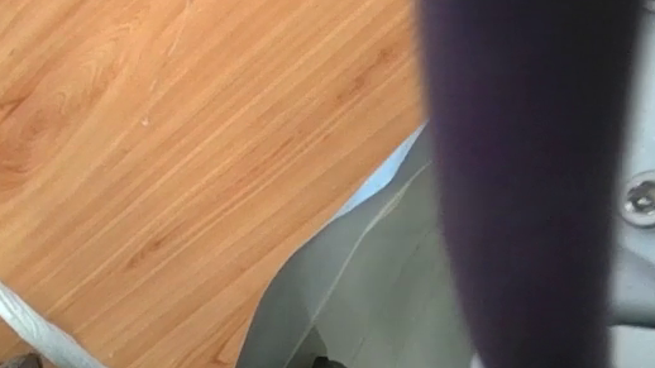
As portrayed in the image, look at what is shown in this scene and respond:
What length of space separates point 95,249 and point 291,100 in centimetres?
12.8

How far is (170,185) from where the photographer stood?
42.1 centimetres

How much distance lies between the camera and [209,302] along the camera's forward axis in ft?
1.32

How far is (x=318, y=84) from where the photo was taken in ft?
1.37

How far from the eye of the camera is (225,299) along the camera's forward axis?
40.0cm

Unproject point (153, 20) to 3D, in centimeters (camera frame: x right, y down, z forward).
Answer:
(-9.5, -8.8, 44.7)

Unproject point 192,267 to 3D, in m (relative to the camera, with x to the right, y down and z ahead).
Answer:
(-0.068, 0.042, 0.408)

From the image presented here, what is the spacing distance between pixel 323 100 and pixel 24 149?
0.558 feet

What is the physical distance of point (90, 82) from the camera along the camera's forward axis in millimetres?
447

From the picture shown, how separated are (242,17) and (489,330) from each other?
373 millimetres

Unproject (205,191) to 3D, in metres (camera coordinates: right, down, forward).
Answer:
(-0.063, 0.004, 0.416)

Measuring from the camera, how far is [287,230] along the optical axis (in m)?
0.40

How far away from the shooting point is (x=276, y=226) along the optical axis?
40.4 cm

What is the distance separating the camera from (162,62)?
440 millimetres

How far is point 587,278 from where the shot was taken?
80mm
